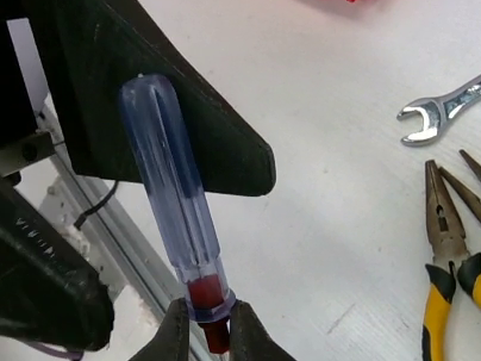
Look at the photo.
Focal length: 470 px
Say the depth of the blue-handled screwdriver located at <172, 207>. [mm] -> Estimated at 126mm.
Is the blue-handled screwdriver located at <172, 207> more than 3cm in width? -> No
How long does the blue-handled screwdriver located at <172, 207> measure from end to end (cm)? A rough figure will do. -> Maybe 8cm.
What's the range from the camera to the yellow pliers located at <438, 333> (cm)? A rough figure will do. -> That's 28cm.
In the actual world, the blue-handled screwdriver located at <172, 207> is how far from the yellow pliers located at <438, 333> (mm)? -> Around 225mm, point to point.
